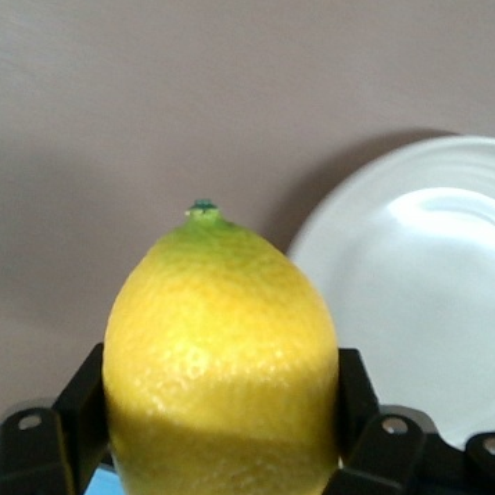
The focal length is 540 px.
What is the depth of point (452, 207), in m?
0.284
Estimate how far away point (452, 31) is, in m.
0.279
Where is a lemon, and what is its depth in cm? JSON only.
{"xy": [221, 354], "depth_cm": 11.8}
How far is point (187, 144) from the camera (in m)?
0.267
